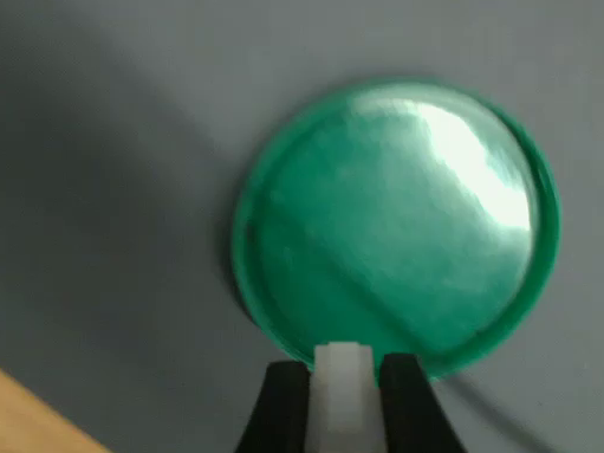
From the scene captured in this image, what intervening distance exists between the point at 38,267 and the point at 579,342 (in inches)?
6.17

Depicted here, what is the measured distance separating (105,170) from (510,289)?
0.381 ft

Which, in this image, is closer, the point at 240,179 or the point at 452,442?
the point at 452,442

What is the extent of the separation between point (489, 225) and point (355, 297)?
42 mm

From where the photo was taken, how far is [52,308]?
0.643 feet

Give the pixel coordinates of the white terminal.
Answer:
(343, 412)

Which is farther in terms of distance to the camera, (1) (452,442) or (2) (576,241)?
(2) (576,241)

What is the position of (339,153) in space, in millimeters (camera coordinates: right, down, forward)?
(10, -19, 188)

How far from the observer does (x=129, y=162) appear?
7.30 inches

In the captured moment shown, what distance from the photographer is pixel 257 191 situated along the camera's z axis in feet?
0.62

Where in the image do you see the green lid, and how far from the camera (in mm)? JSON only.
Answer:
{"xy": [391, 222], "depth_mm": 195}

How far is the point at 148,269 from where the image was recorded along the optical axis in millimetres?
195

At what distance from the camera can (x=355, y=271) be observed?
7.82 inches

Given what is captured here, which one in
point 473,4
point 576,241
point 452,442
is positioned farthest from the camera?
point 576,241

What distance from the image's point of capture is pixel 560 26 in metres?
0.18

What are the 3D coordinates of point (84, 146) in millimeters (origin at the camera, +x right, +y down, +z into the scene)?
(-55, -20, 183)

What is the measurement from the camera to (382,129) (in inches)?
7.34

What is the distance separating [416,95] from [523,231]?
0.163 ft

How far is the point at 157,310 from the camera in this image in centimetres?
19.9
